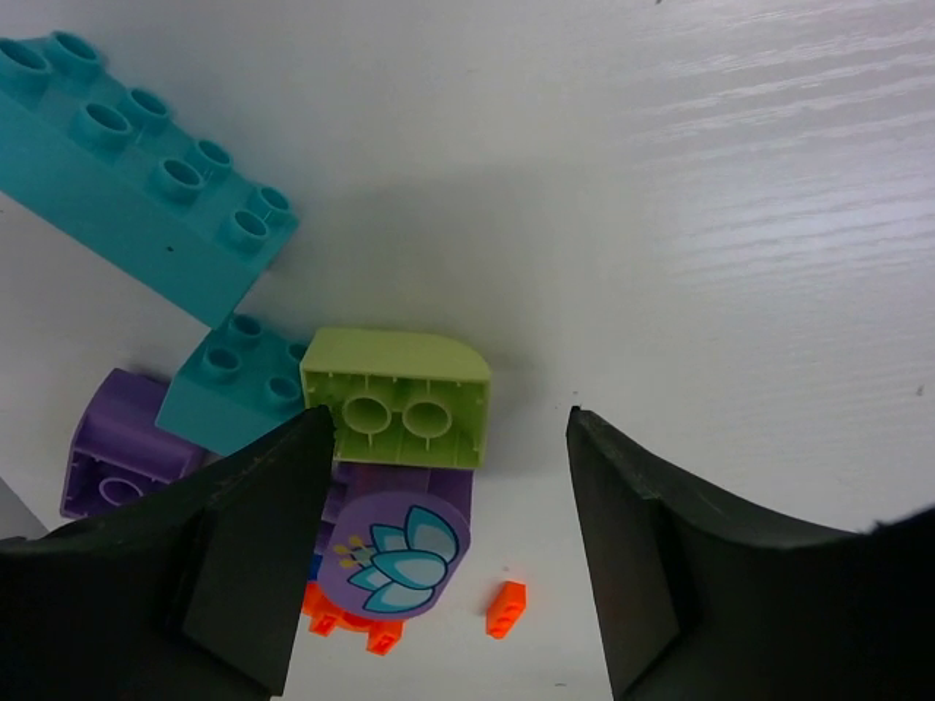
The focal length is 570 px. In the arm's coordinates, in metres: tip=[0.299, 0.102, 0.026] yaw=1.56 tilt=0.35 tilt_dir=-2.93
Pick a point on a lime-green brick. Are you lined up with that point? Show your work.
Lime-green brick: pixel (406, 395)
Spot straight below the gripper: (447, 422)
Offset right in the picture ≈ -0.010 m
Offset up in the picture ≈ 0.007 m
Picture right, in the arm's axes = (cos(yaw), sin(yaw)) = (cos(1.56), sin(1.56)) = (0.011, 1.000)
Picture up, in the arm's axes = (-sin(yaw), cos(yaw)) = (-1.000, 0.011)
Move = offset right × picture right + offset up × picture up = -0.010 × (0.011, 1.000) + 0.007 × (-1.000, 0.011) = (-0.007, -0.010) m
New position = tip + move = (0.299, 0.102) + (-0.007, -0.010) = (0.292, 0.092) m
Distance to move = √((-0.007)² + (-0.010)²) = 0.012 m
Lined up (within 0.02 m)? 0.012 < 0.02, so yes
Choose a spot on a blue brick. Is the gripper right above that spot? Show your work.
Blue brick: pixel (95, 154)
Spot straight below the gripper: (447, 422)
Offset right in the picture ≈ -0.064 m
Offset up in the picture ≈ 0.069 m
Picture right, in the arm's axes = (cos(yaw), sin(yaw)) = (cos(1.56), sin(1.56)) = (0.011, 1.000)
Picture up, in the arm's axes = (-sin(yaw), cos(yaw)) = (-1.000, 0.011)
Move = offset right × picture right + offset up × picture up = -0.064 × (0.011, 1.000) + 0.069 × (-1.000, 0.011) = (-0.070, -0.063) m
New position = tip + move = (0.299, 0.102) + (-0.070, -0.063) = (0.229, 0.039) m
Distance to move = √((-0.070)² + (-0.063)²) = 0.094 m
Lined up (within 0.02 m)? 0.094 ≥ 0.02, so no
